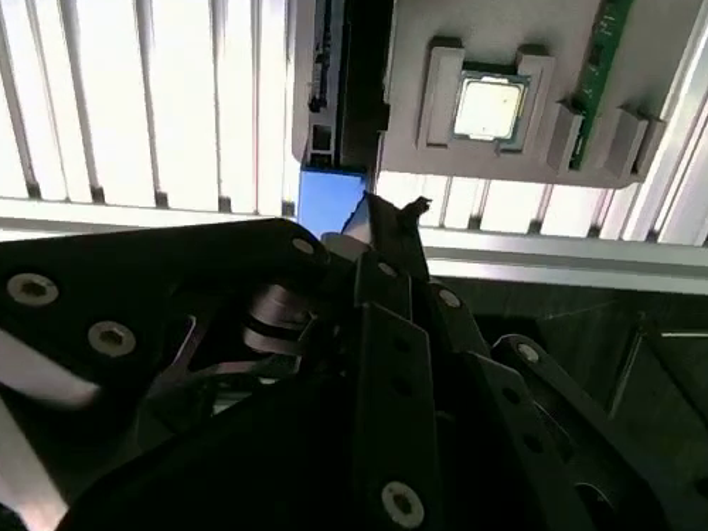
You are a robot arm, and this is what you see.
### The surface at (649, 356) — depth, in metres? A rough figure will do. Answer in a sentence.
The camera sees the surface at (649, 356) at a depth of 1.38 m.

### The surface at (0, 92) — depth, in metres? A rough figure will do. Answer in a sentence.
The camera sees the surface at (0, 92) at a depth of 0.31 m.

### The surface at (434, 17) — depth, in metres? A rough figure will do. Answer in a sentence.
The camera sees the surface at (434, 17) at a depth of 0.29 m.

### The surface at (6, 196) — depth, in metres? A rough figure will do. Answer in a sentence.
The camera sees the surface at (6, 196) at a depth of 0.35 m.

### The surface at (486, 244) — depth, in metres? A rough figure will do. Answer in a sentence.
The camera sees the surface at (486, 244) at a depth of 0.37 m.

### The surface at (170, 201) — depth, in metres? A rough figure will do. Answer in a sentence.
The camera sees the surface at (170, 201) at a depth of 0.35 m.

